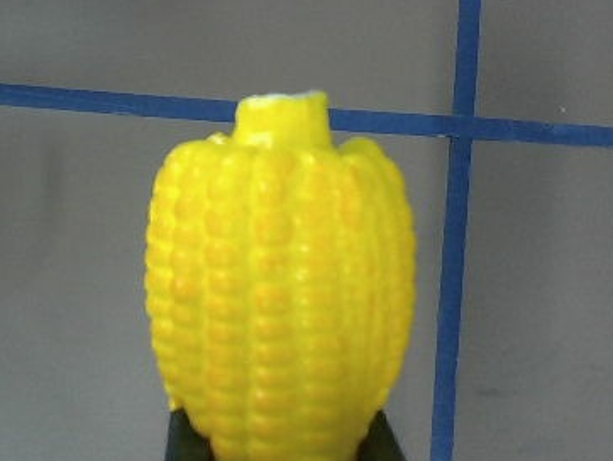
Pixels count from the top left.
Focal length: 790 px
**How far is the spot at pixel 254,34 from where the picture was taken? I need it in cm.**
Around 35.5 cm

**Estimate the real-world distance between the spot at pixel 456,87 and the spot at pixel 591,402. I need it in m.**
Around 0.153 m

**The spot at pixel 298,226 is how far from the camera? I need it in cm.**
Around 12.7 cm

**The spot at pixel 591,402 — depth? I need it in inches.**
Around 14.7 in

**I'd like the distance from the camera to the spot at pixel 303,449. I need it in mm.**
Around 133 mm

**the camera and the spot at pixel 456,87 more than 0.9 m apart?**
No

